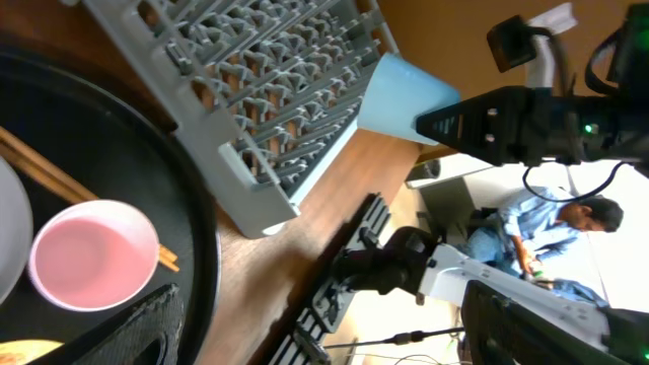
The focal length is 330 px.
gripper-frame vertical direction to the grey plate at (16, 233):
down
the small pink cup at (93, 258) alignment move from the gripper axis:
0.202 m left, 0.112 m down
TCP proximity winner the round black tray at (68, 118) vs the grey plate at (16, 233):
the grey plate
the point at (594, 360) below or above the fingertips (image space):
below
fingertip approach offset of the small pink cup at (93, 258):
0.156 m
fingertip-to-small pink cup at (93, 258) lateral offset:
0.202 m left
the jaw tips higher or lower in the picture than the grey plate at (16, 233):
lower
